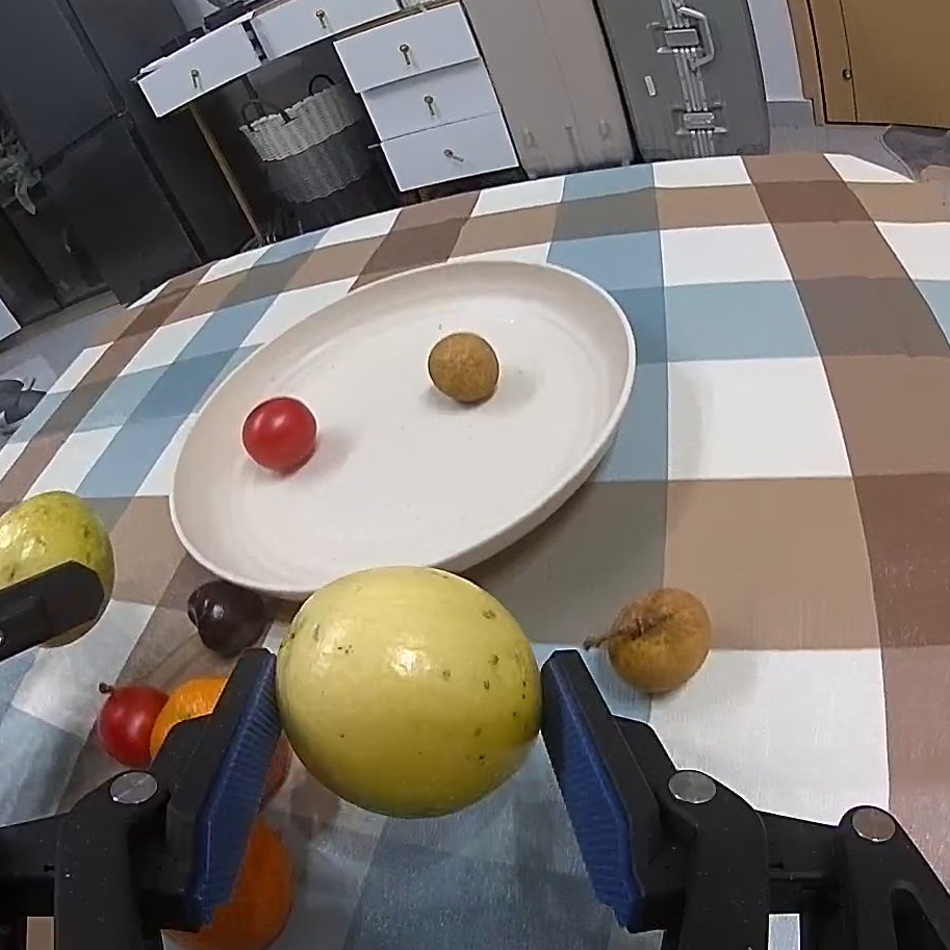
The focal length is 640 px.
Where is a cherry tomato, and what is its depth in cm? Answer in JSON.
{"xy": [278, 435], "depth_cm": 26.0}
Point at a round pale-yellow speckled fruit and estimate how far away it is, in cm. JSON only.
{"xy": [406, 679], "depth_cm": 9.8}
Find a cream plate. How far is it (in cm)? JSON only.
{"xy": [411, 478], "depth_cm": 24.5}
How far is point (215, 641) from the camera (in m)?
0.21
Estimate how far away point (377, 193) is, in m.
1.71
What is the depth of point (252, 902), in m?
0.13
